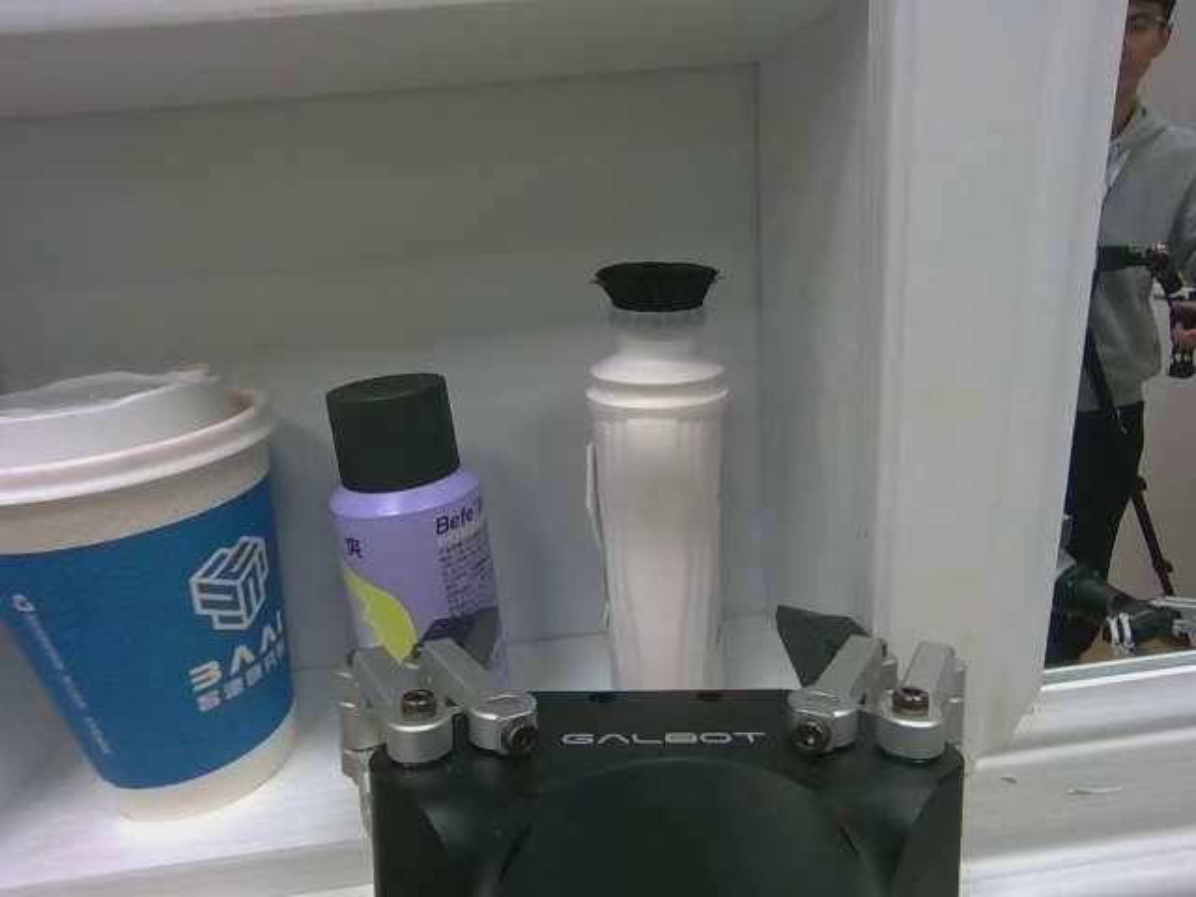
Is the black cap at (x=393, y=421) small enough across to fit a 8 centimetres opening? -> Yes
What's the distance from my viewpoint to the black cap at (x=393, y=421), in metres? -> Roughly 0.203 metres from the viewpoint.
